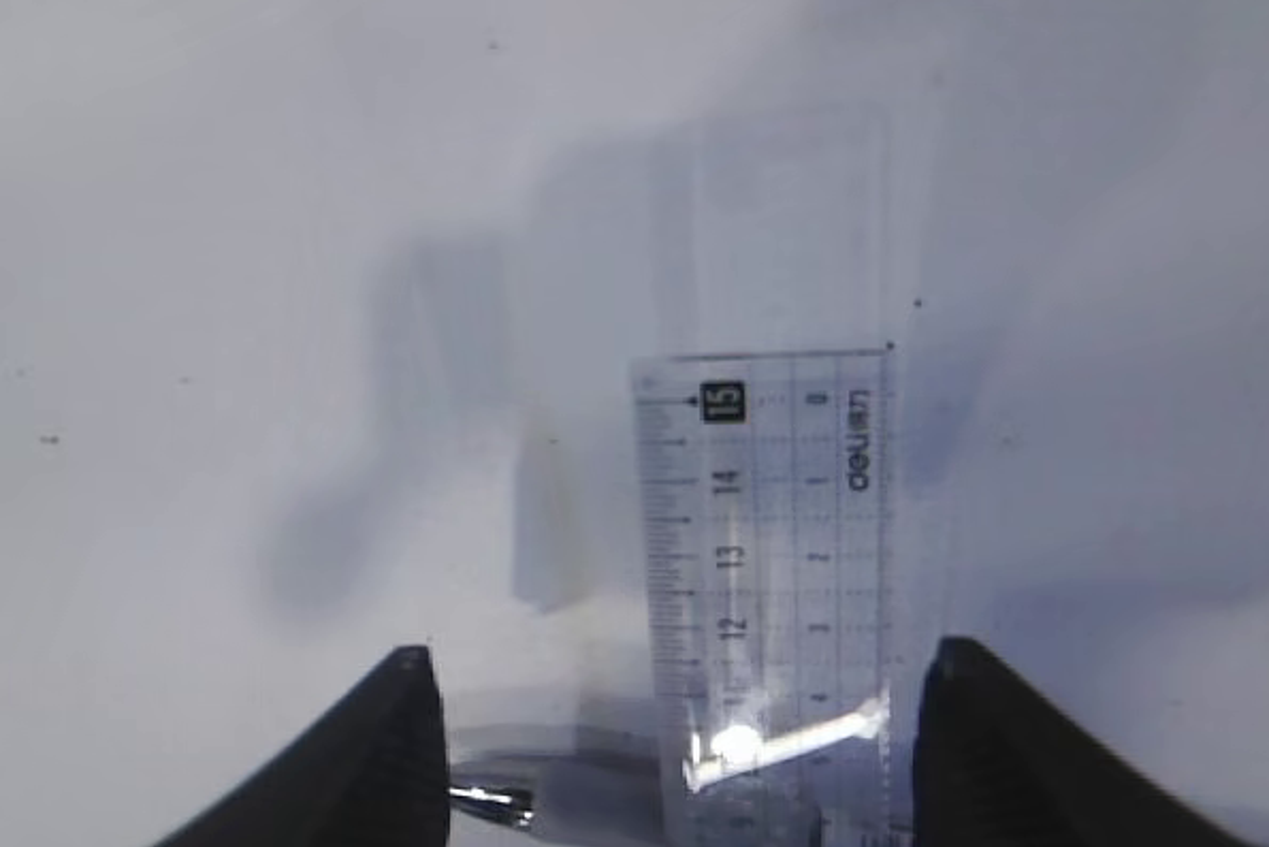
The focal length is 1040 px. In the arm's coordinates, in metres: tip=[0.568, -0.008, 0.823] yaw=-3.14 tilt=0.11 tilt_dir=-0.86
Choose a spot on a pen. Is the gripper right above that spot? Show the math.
Pen: pixel (643, 801)
Where the gripper would land: (680, 624)
Gap right in the image ≈ -0.006 m
Gap up in the image ≈ -0.032 m
Image right, in the arm's axes = (cos(yaw), sin(yaw)) = (cos(-3.14), sin(-3.14)) = (-1.000, -0.002)
Image up, in the arm's axes = (-sin(yaw), cos(yaw)) = (0.002, -1.000)
Move = gap right × image right + gap up × image up = -0.006 × (-1.000, -0.002) + (-0.032) × (0.002, -1.000) = (0.006, 0.032) m
Goal = tip + move = (0.568, -0.008) + (0.006, 0.032) = (0.574, 0.024) m
Distance to move = √(0.006² + 0.032²) = 0.033 m
Lined up (within 0.02 m)? 0.033 ≥ 0.02, so no
